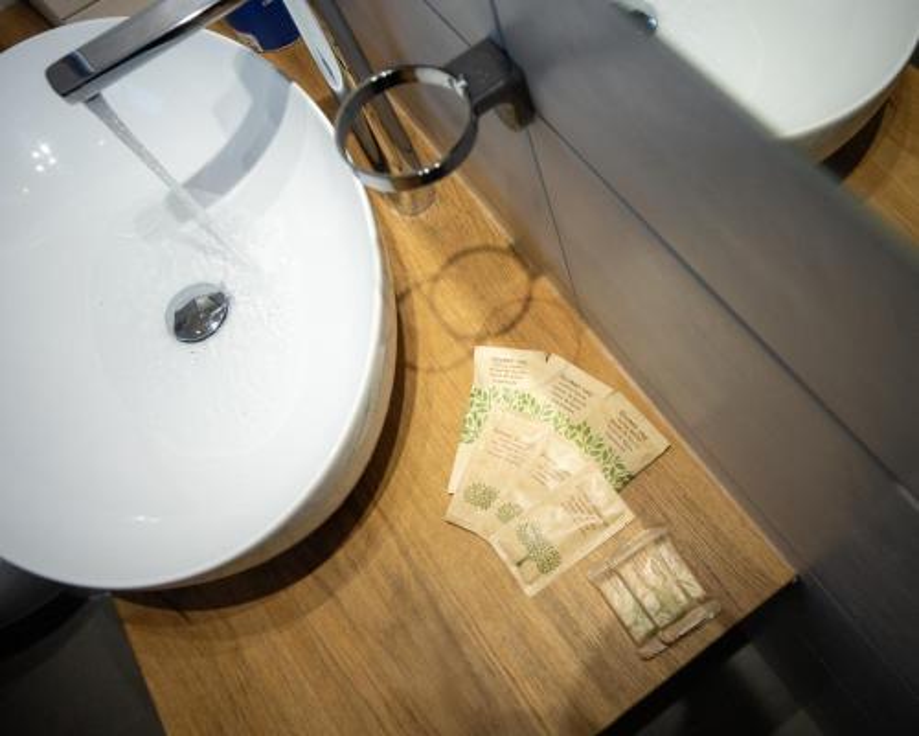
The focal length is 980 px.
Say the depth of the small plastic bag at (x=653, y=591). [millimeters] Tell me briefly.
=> It's 705 millimetres away.
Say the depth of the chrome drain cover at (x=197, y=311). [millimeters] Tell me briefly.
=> It's 832 millimetres away.
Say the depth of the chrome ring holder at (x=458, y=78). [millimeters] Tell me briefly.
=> It's 588 millimetres away.
